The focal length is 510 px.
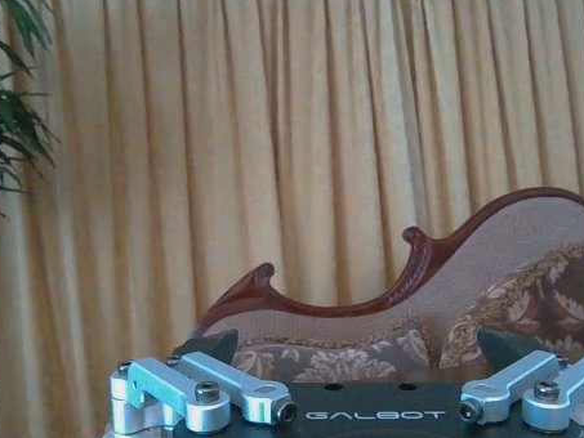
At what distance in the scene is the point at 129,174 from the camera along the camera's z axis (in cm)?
231.6

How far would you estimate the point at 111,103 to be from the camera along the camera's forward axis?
231.7 centimetres

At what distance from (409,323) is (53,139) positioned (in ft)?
5.308

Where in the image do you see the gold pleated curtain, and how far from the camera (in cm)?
[344,99], 239.4 cm

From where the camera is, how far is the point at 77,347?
2.227 metres

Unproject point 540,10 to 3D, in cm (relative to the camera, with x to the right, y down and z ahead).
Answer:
(126.7, -106.2, 248.6)

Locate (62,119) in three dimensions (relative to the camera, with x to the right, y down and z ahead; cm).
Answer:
(-99.6, -43.6, 229.8)

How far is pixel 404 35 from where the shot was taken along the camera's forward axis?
2.418 meters

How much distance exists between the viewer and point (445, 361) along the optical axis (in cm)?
158.3

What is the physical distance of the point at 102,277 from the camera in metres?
2.301

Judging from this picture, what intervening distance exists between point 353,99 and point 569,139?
112.1cm

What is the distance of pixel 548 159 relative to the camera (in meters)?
2.468

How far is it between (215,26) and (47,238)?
1.208m

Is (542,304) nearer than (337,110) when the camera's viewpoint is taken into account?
Yes

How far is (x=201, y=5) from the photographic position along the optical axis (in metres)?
2.364

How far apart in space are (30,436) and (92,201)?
3.387ft

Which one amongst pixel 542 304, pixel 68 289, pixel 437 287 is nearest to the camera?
pixel 542 304

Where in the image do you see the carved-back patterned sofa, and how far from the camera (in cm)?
[460,318], 163.1 cm

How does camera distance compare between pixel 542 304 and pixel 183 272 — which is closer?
pixel 542 304
